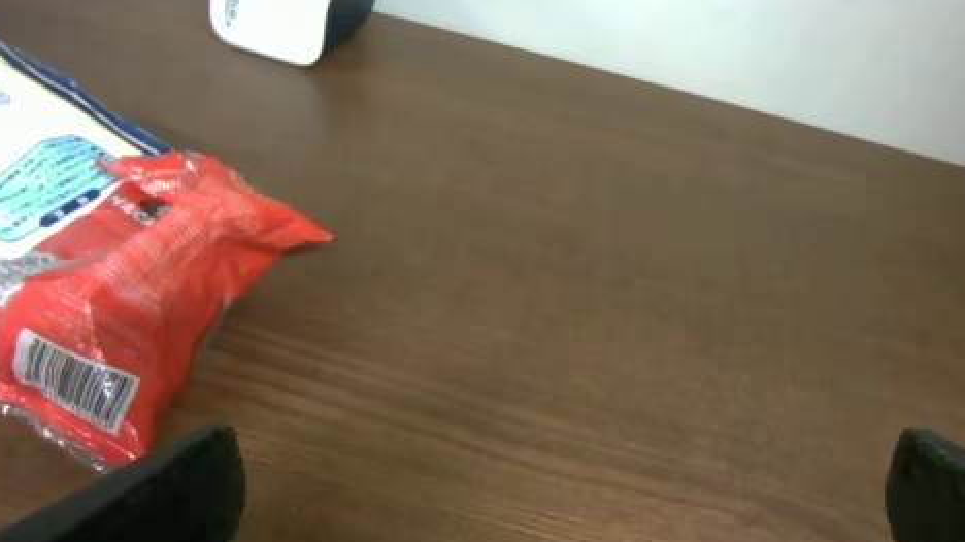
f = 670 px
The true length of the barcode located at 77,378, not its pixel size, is 4.2 centimeters.
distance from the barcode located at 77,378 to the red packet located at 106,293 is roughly 3.0 centimeters
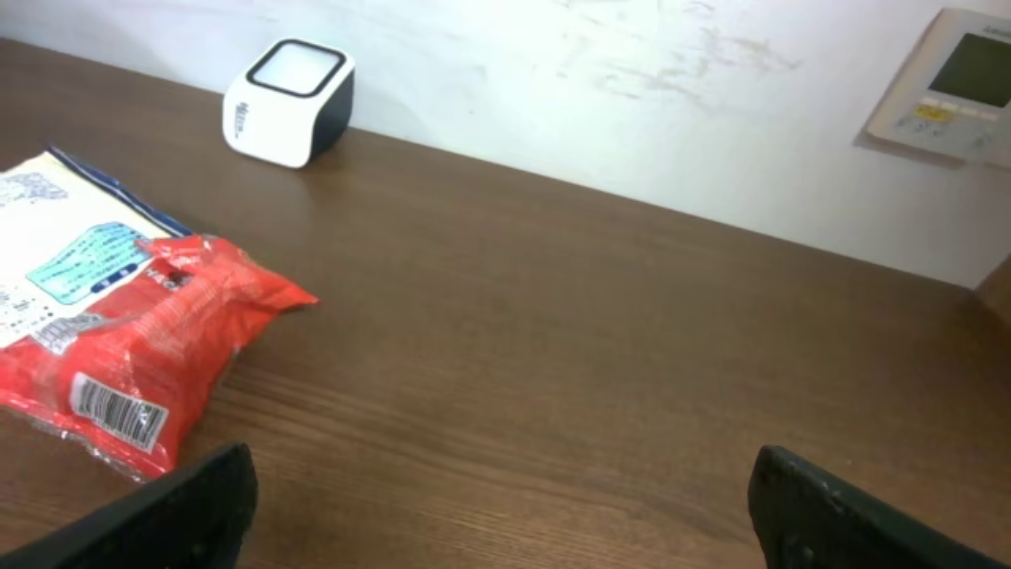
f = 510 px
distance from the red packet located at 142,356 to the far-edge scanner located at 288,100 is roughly 32.0 centimeters
